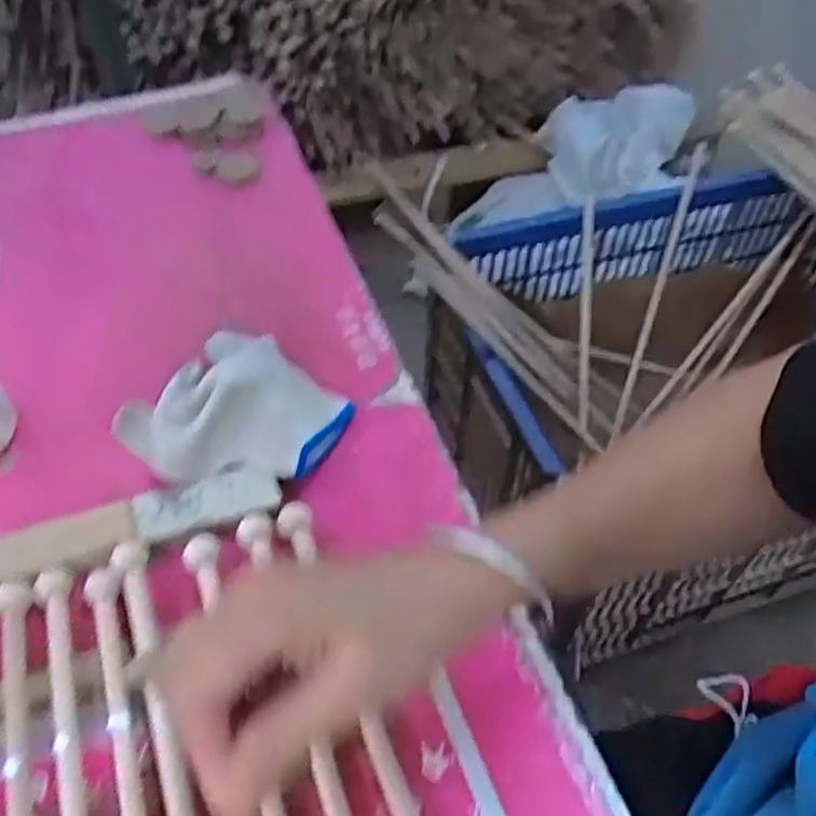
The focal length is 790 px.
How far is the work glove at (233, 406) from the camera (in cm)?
48.2
